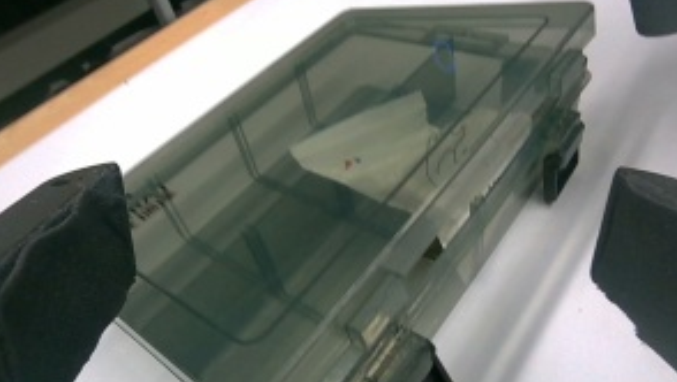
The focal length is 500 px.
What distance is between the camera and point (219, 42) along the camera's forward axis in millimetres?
405

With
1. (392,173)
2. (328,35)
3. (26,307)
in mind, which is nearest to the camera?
(26,307)

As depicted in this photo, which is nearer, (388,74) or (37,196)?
(37,196)

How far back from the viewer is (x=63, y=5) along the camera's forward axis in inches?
61.97

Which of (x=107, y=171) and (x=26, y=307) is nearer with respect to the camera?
(x=26, y=307)

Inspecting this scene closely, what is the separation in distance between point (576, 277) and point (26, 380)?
0.177 m

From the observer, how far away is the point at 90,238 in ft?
0.261

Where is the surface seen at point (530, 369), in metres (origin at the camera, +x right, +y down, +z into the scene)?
(0.063, 0.059, 0.163)

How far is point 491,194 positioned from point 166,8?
181.5 cm

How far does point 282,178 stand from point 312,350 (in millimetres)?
151

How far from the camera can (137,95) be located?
365 millimetres

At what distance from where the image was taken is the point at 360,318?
4.93 inches

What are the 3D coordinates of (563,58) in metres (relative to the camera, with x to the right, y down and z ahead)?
(0.083, -0.049, 0.188)

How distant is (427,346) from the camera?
14.6cm

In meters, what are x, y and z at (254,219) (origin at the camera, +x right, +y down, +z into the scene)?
(-0.040, 0.014, 0.240)

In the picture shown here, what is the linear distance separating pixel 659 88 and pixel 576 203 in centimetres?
9.6

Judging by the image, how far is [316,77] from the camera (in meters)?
0.273

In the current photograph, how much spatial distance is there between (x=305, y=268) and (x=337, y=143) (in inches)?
2.19

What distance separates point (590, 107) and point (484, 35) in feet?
0.227

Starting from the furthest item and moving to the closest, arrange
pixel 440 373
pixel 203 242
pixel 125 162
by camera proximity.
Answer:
1. pixel 125 162
2. pixel 203 242
3. pixel 440 373

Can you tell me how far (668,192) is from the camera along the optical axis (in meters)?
0.080

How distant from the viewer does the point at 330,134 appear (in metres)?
0.200
